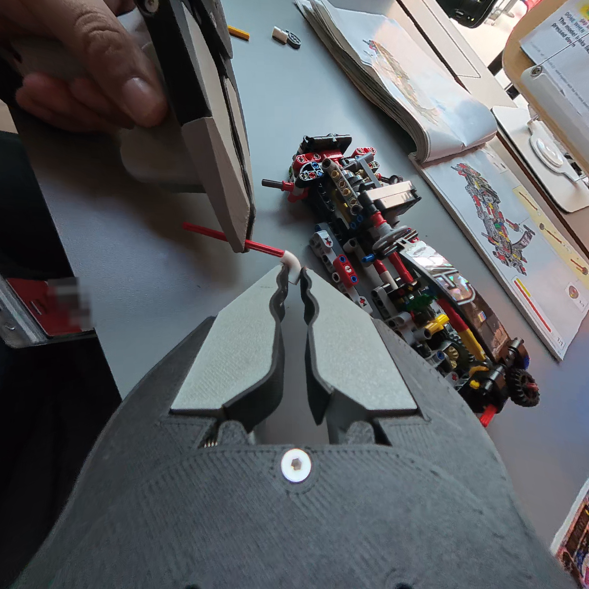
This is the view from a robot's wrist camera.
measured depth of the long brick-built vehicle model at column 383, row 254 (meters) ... 0.16
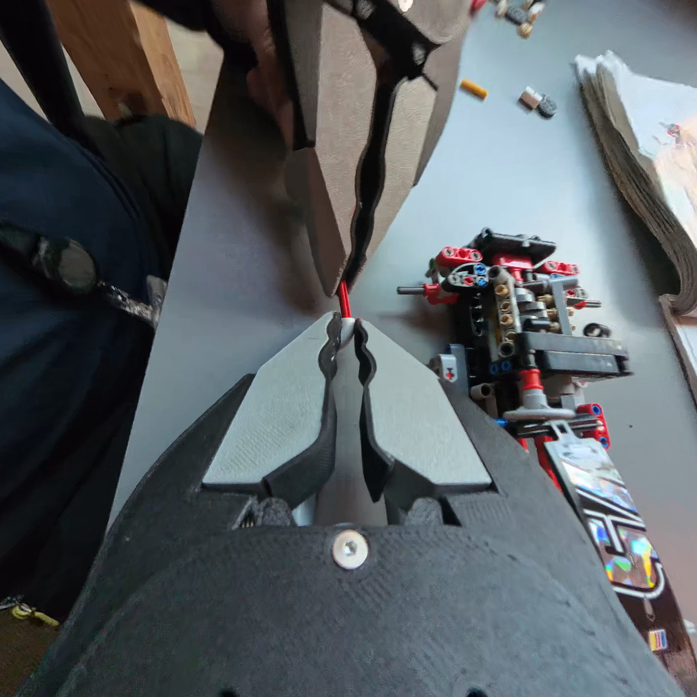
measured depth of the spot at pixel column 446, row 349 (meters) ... 0.16
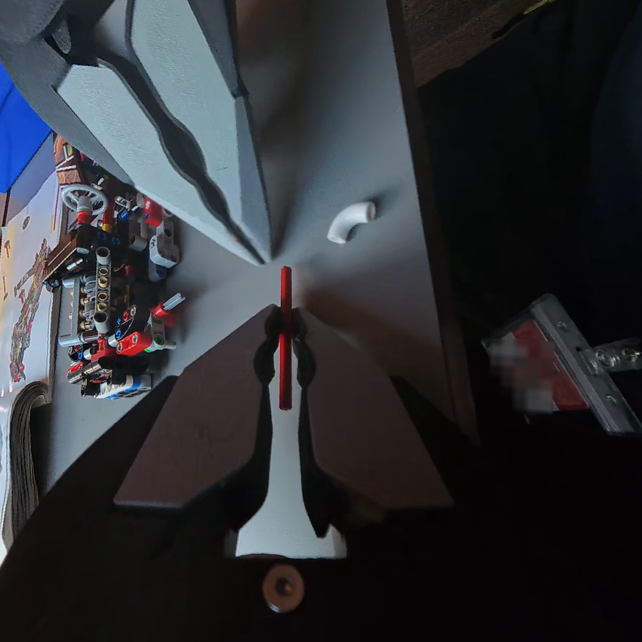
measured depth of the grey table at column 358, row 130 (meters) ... 0.16
